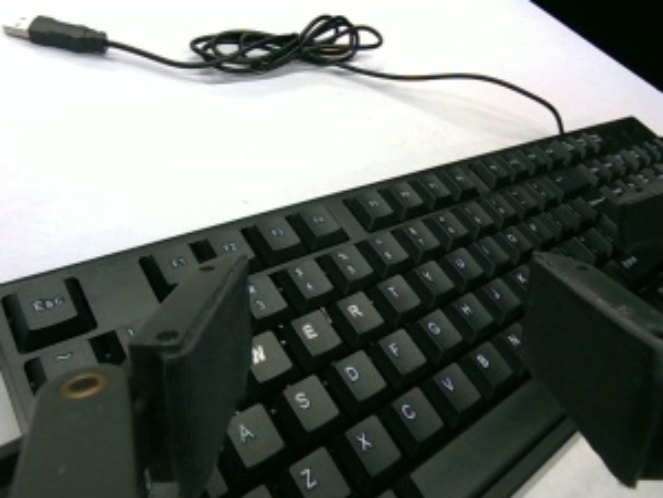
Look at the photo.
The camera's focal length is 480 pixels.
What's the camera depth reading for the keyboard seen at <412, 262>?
19.2 cm.
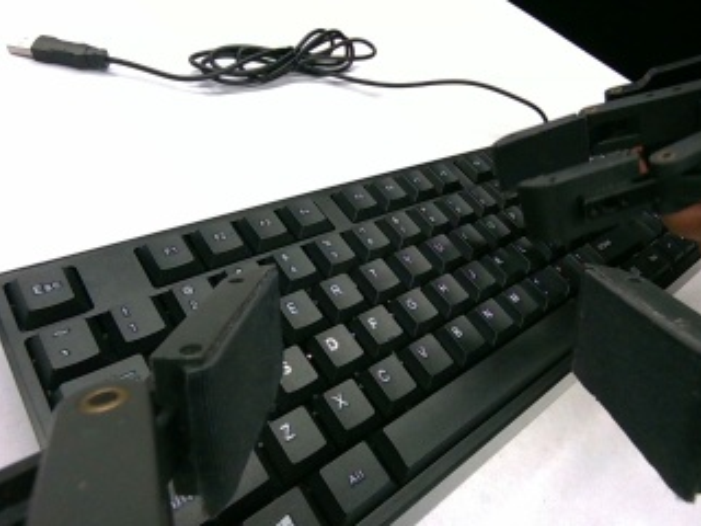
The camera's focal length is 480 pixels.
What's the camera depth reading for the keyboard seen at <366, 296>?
18.8 cm.
